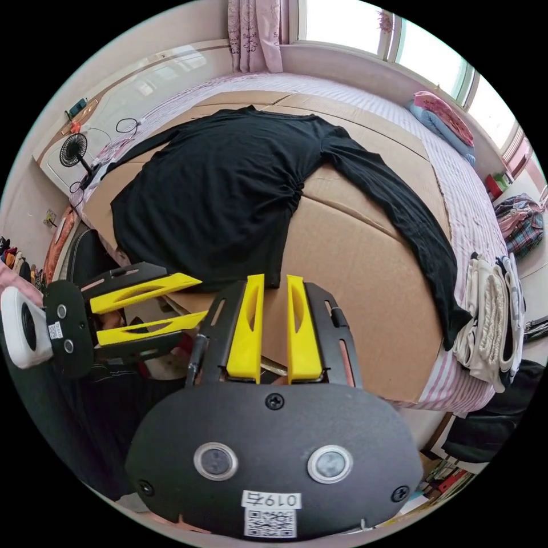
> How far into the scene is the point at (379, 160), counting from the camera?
The point at (379, 160) lies at roughly 42.8cm from the camera.
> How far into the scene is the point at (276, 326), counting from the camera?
The point at (276, 326) lies at roughly 31.4cm from the camera.
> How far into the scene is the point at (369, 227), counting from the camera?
The point at (369, 227) lies at roughly 36.1cm from the camera.
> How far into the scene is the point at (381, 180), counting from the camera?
The point at (381, 180) lies at roughly 40.2cm from the camera.
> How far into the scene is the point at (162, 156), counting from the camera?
The point at (162, 156) lies at roughly 48.0cm from the camera.
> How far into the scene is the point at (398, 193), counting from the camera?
The point at (398, 193) lies at roughly 38.4cm from the camera.
